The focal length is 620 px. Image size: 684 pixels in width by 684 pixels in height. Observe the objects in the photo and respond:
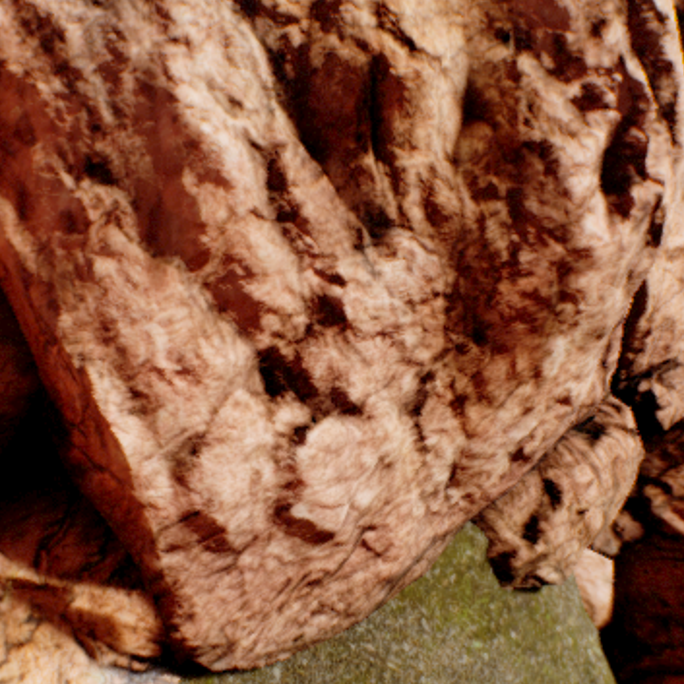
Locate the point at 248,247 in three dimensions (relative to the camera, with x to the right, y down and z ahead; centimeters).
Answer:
(-74, -70, 500)

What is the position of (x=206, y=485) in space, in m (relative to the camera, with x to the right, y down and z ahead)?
(-1.11, 1.19, 4.92)

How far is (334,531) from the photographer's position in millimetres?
5432

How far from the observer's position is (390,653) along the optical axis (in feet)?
20.1

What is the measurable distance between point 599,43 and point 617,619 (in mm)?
6374

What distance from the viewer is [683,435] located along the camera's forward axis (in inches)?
343

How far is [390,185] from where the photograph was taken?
5.17 m

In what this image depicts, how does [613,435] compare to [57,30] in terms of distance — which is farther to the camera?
[613,435]

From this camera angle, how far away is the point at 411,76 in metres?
4.99

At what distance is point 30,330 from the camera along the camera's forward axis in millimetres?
5480

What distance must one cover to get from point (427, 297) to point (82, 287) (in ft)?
9.19

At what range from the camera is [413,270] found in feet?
17.1

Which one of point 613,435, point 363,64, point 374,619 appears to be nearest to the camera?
point 363,64

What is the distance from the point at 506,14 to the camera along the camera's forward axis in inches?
208

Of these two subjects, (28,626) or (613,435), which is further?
(613,435)

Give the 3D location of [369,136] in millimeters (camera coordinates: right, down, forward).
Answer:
(203, -1551, 5143)

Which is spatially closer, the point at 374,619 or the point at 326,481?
the point at 326,481

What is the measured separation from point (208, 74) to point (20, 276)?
2225 mm

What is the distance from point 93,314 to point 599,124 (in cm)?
424

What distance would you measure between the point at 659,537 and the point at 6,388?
7.78 m

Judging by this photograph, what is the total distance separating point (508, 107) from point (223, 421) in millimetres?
3349

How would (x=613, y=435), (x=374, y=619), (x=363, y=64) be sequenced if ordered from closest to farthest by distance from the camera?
(x=363, y=64) < (x=374, y=619) < (x=613, y=435)

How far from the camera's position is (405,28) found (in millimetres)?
5090
